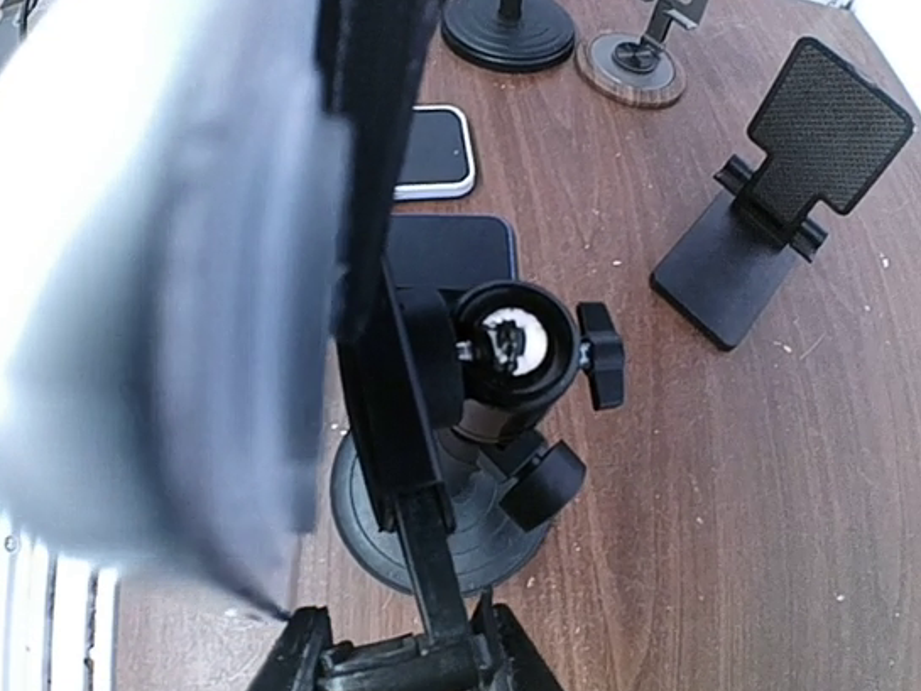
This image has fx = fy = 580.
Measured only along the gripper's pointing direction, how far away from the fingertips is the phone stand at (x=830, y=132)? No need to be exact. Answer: 16cm in the pointing direction.
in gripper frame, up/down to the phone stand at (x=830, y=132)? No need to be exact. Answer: It's 9cm up.
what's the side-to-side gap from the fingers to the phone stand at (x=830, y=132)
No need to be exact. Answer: About 20cm right, I think.
